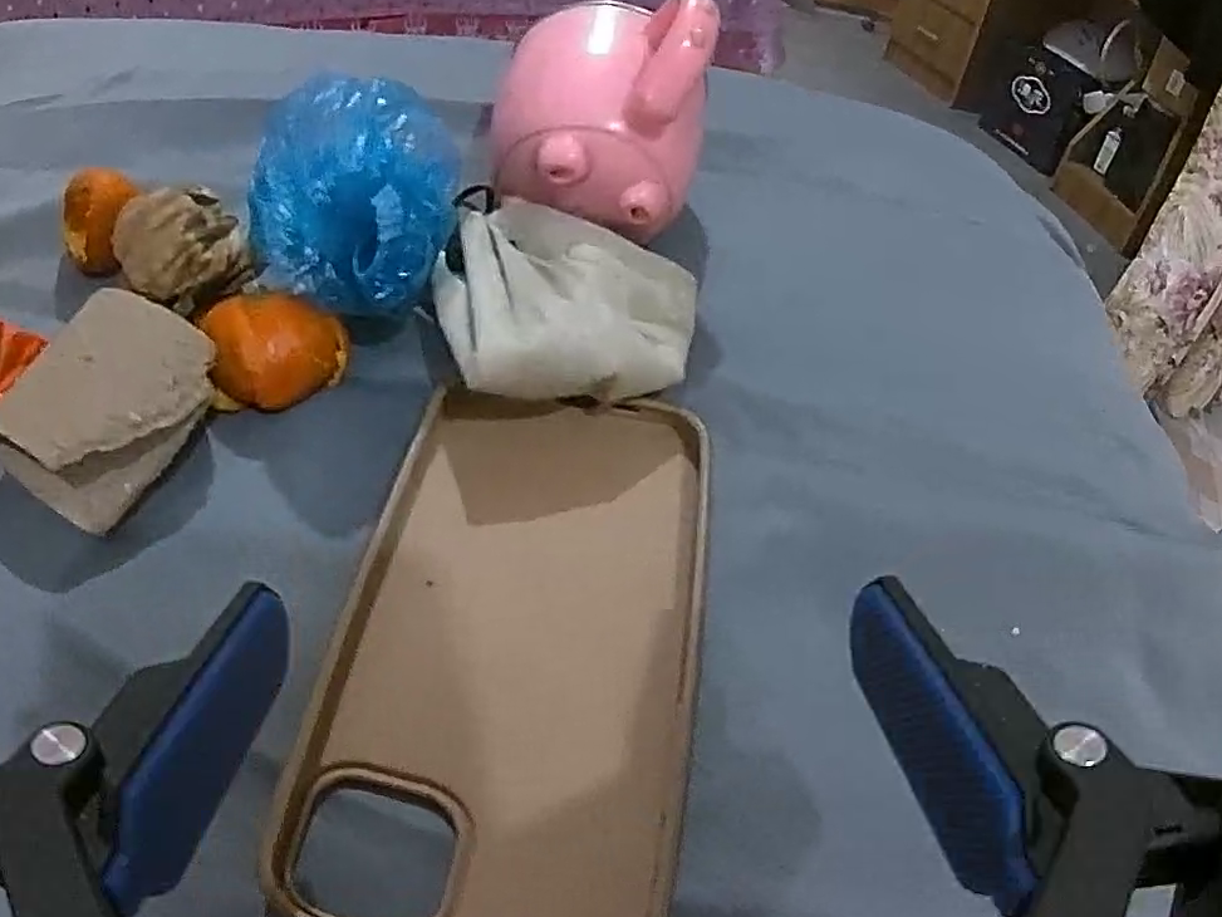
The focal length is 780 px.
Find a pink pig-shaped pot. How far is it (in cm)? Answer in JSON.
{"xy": [608, 124], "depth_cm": 23.4}
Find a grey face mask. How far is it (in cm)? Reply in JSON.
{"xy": [563, 308], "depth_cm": 20.5}
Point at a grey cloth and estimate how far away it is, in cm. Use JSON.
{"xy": [877, 361], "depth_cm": 25.2}
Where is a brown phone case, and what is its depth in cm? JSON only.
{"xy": [510, 675], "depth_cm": 15.8}
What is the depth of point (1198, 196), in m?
0.777
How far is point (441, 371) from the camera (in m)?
0.226
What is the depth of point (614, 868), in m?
0.128
